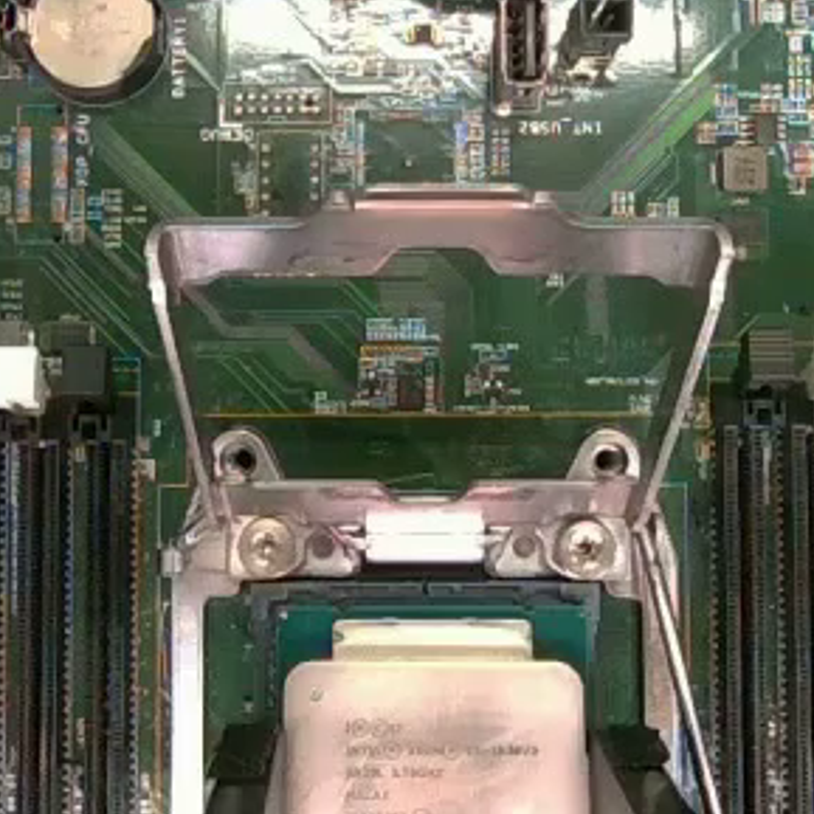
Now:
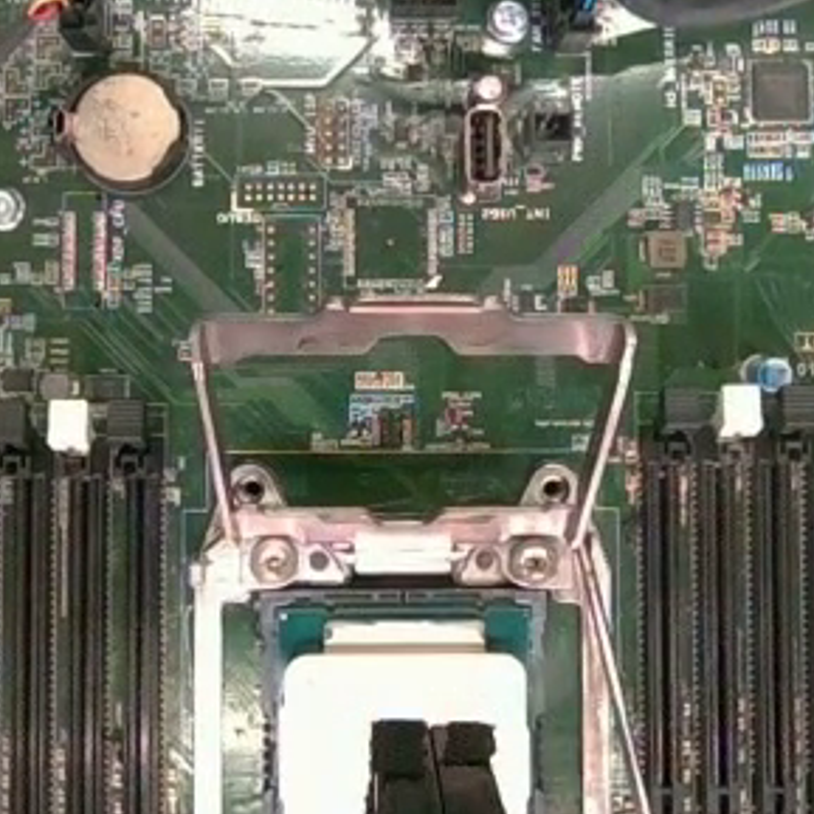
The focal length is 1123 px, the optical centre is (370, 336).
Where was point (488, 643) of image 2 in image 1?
[536, 648]
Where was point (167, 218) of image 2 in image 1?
[142, 135]
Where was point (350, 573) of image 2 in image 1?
[360, 561]
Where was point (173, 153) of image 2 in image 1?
[146, 54]
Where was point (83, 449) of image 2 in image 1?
[32, 407]
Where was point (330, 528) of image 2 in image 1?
[336, 505]
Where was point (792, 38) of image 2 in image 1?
out of view
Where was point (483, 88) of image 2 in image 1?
out of view
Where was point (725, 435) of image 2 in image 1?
out of view
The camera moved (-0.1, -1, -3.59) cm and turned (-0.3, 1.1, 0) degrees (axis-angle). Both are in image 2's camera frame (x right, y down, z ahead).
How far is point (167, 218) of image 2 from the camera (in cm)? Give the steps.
Match in image 1: (142, 135)
Lens distortion: small
Corrected for the turn = (142, 135) rotated by (0.3, -1.1, 0) degrees = (119, 128)
Disparity in y = 128 - 218 = -90 px
Pixels from centre = 128 - 336 = -208 px
Depth = (focal length * move down - pixels from centre * move ahead) / disparity = (1123 * (-1) - (-208) * (-3.59)) / (-90) = (-1123 - 746.72) / (-90) = -1869.72 / (-90) = 20.8 cm
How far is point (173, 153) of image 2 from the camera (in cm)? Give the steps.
Match in image 1: (146, 54)
Lens distortion: small
Corrected for the turn = (146, 54) rotated by (0.3, -1.1, 0) degrees = (123, 47)
Disparity in y = 47 - 153 = -106 px
Pixels from centre = 47 - 336 = -289 px
Depth = (focal length * move down - pixels from centre * move ahead) / disparity = (1123 * (-1) - (-289) * (-3.59)) / (-106) = (-1123 - 1037.51) / (-106) = -2160.51 / (-106) = 20.4 cm
